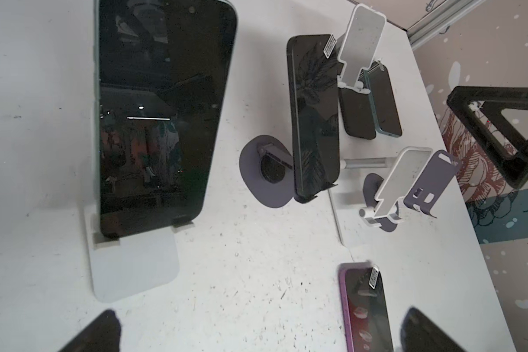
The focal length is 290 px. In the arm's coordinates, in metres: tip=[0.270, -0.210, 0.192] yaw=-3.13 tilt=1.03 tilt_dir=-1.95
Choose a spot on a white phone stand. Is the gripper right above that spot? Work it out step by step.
White phone stand: at (133, 266)
Going straight down, the gripper lands at: (131, 313)
Error right in the picture ≈ -0.007 m
Error up in the picture ≈ 0.031 m
Picture right, in the arm's axes = (cos(yaw), sin(yaw)) = (cos(-3.13), sin(-3.13)) = (-1.000, -0.012)
Picture up, in the arm's axes = (-sin(yaw), cos(yaw)) = (0.012, -1.000)
Move = error right × picture right + error up × picture up = -0.007 × (-1.000, -0.012) + 0.031 × (0.012, -1.000) = (0.007, -0.031) m
New position = tip + move = (0.270, -0.210) + (0.007, -0.031) = (0.277, -0.241) m
Distance to move = √(0.007² + (-0.031)²) = 0.032 m
Lined up (within 0.02 m)? 0.032 ≥ 0.02, so no
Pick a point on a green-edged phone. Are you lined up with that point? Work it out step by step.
Green-edged phone: at (160, 104)
Going straight down, the gripper lands at: (131, 313)
Error right in the picture ≈ -0.030 m (measured in the arm's xy plane; from this camera angle, the point appears right of the landing spot)
Error up in the picture ≈ 0.099 m
Picture right, in the arm's axes = (cos(yaw), sin(yaw)) = (cos(-3.13), sin(-3.13)) = (-1.000, -0.012)
Picture up, in the arm's axes = (-sin(yaw), cos(yaw)) = (0.012, -1.000)
Move = error right × picture right + error up × picture up = -0.030 × (-1.000, -0.012) + 0.099 × (0.012, -1.000) = (0.031, -0.099) m
New position = tip + move = (0.270, -0.210) + (0.031, -0.099) = (0.301, -0.309) m
Distance to move = √(0.031² + (-0.099)²) = 0.104 m
Lined up (within 0.02 m)? 0.104 ≥ 0.02, so no
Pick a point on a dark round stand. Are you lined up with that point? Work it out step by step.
Dark round stand: at (263, 176)
Going straight down, the gripper lands at: (131, 313)
Error right in the picture ≈ 0.125 m
Error up in the picture ≈ 0.134 m
Picture right, in the arm's axes = (cos(yaw), sin(yaw)) = (cos(-3.13), sin(-3.13)) = (-1.000, -0.012)
Picture up, in the arm's axes = (-sin(yaw), cos(yaw)) = (0.012, -1.000)
Move = error right × picture right + error up × picture up = 0.125 × (-1.000, -0.012) + 0.134 × (0.012, -1.000) = (-0.123, -0.136) m
New position = tip + move = (0.270, -0.210) + (-0.123, -0.136) = (0.147, -0.346) m
Distance to move = √((-0.123)² + (-0.136)²) = 0.183 m
Lined up (within 0.02 m)? 0.183 ≥ 0.02, so no
